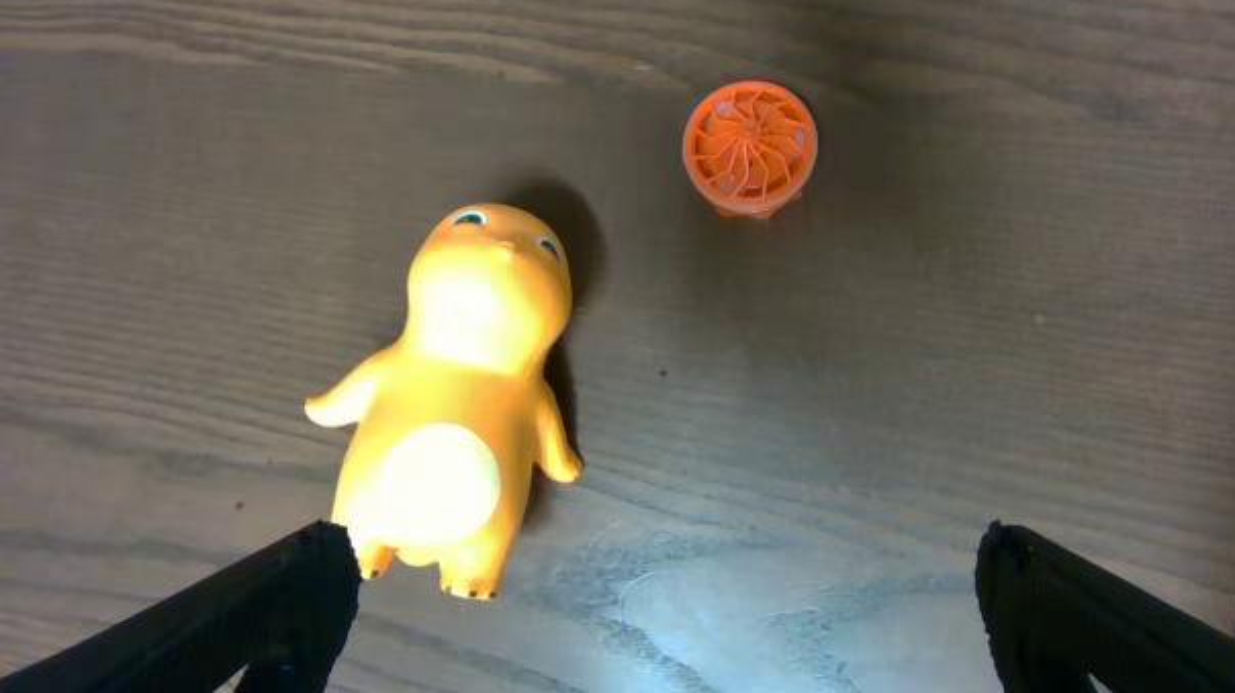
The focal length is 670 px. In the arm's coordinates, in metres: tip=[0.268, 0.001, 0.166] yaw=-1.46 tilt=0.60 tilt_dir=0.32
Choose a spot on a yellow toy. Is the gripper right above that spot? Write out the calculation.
Yellow toy: at (446, 397)
Where the gripper would land: (715, 466)
Offset right in the image ≈ -0.089 m
Offset up in the image ≈ 0.025 m
Image right, in the arm's axes = (cos(yaw), sin(yaw)) = (cos(-1.46), sin(-1.46)) = (0.111, -0.994)
Image up, in the arm's axes = (-sin(yaw), cos(yaw)) = (0.994, 0.111)
Move = offset right × image right + offset up × image up = -0.089 × (0.111, -0.994) + 0.025 × (0.994, 0.111) = (0.015, 0.091) m
New position = tip + move = (0.268, 0.001) + (0.015, 0.091) = (0.283, 0.092) m
Distance to move = √(0.015² + 0.091²) = 0.092 m
Lined up (within 0.02 m)? 0.092 ≥ 0.02, so no
